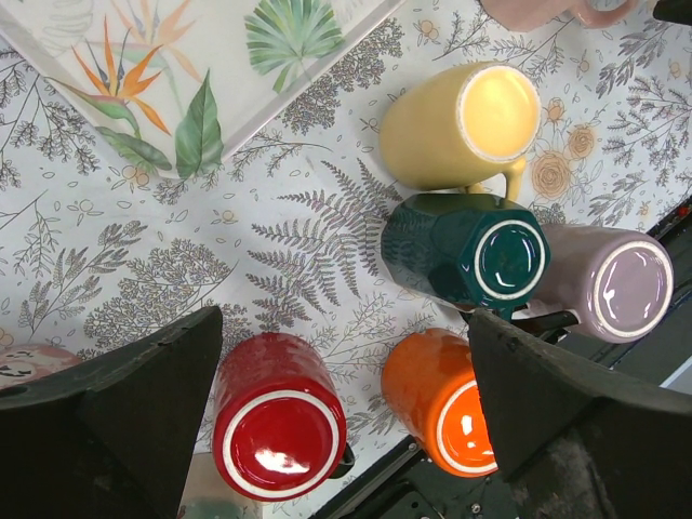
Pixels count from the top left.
Operator: Where along the depth axis is the spot at pixel (242, 182), counting from the camera? Reply in plain English.
Robot: The depth of the spot at pixel (242, 182) is 30.9 cm.
Operator: What's the camera depth reading for the spot at pixel (320, 58)? Reply in plain English.
Robot: The camera is separated from the spot at pixel (320, 58) by 30.6 cm.
Operator: How far off is the spot at pixel (314, 89) from the spot at pixel (371, 138)? Reply in plain English.
Robot: Measured point to point, the spot at pixel (371, 138) and the spot at pixel (314, 89) are 5.7 cm apart.
Operator: Give me the depth of the spot at pixel (314, 89). Reply in plain English.
Robot: The z-distance from the camera to the spot at pixel (314, 89) is 31.2 cm.
Operator: What distance separates the spot at pixel (349, 441) from the spot at pixel (242, 182)? Reply in plain English.
Robot: The distance separating the spot at pixel (349, 441) and the spot at pixel (242, 182) is roughly 23.0 cm.
Operator: Distance from the spot at pixel (497, 281) to the spot at pixel (320, 58)? Reply in plain English.
Robot: The spot at pixel (320, 58) and the spot at pixel (497, 281) are 20.2 cm apart.
